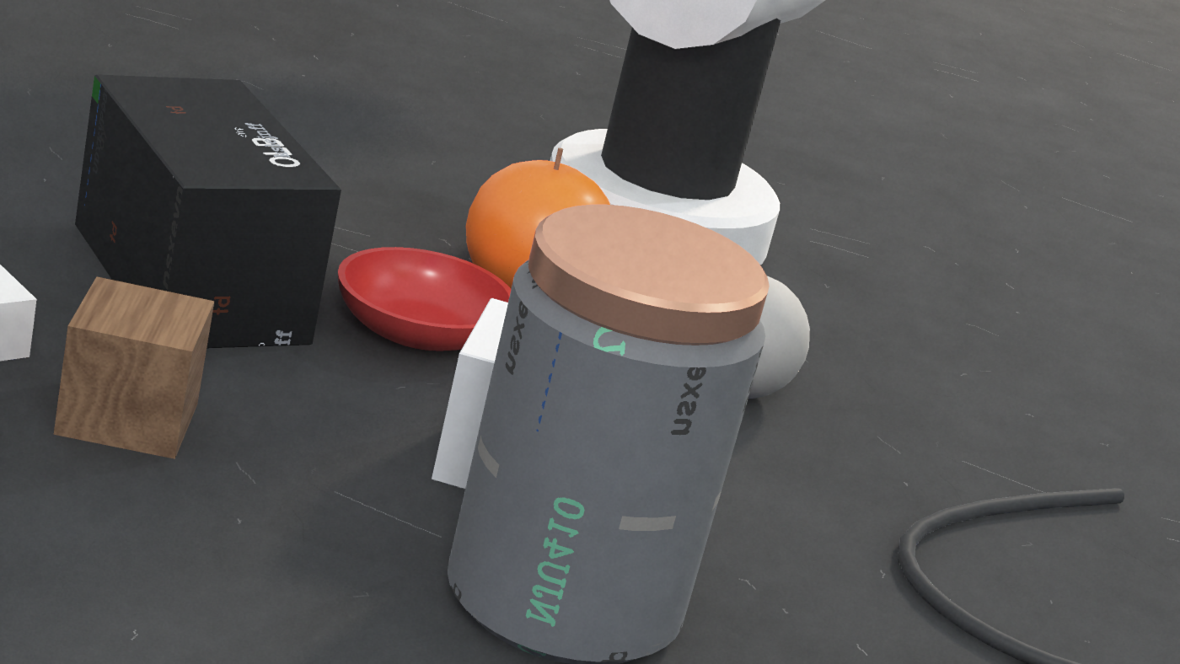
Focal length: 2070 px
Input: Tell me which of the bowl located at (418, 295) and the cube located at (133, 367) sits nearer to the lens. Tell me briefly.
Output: The cube is the nearer one.
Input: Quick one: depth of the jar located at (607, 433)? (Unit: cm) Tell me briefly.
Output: I'd say 66.5 centimetres.
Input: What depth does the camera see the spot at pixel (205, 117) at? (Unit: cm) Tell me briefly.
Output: About 89.0 centimetres from the camera.
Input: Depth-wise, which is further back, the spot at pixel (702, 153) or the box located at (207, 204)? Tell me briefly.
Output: Probably the spot at pixel (702, 153).
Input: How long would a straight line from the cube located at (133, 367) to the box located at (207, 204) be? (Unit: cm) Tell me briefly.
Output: I'd say 9.5 centimetres.
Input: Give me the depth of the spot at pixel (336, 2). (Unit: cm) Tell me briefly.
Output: Maybe 133.0 centimetres.
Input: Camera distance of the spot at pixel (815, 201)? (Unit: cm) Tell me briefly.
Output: About 119.2 centimetres from the camera.
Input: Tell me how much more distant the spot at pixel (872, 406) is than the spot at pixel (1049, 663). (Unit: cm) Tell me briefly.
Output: Looks like 18.3 centimetres.
